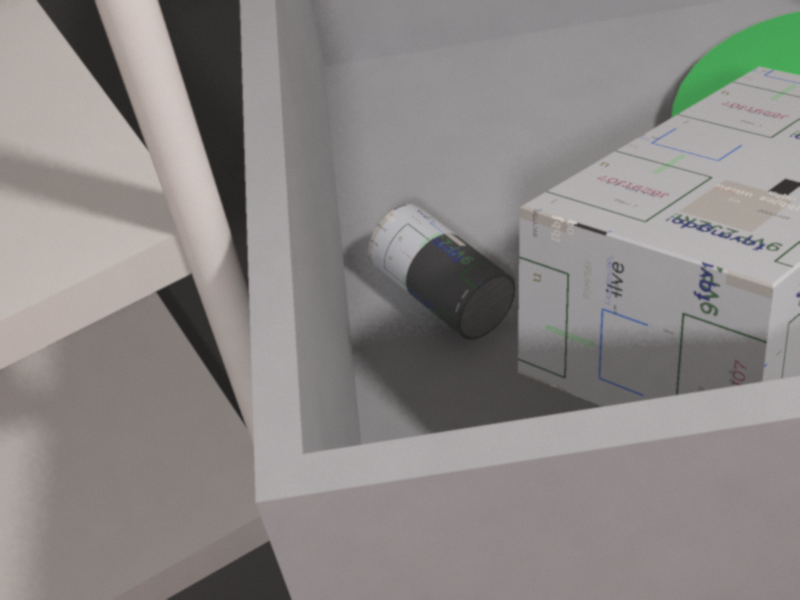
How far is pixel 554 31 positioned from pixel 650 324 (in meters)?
0.319

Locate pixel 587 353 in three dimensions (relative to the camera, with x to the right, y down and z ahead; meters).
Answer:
(0.064, 0.018, 0.459)

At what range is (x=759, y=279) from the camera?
403 millimetres

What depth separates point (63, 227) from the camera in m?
0.419

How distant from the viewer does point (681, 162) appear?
1.571ft

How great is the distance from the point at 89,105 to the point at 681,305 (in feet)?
0.681

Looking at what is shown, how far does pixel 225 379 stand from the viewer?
591 millimetres

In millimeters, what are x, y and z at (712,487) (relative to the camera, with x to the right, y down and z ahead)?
(82, 49, 353)

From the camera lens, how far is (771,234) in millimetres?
428

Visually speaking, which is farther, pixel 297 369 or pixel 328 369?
pixel 328 369

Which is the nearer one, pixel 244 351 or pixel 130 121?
pixel 244 351

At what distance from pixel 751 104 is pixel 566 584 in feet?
0.752

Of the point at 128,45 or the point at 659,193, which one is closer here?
the point at 128,45

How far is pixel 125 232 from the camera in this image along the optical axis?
1.357 feet

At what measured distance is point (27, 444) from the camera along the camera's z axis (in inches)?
21.98

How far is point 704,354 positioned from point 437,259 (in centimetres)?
17.0

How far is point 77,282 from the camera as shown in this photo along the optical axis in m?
0.402

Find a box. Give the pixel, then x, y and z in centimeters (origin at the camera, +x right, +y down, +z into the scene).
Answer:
[672,255], at (8.4, -1.4, 41.9)
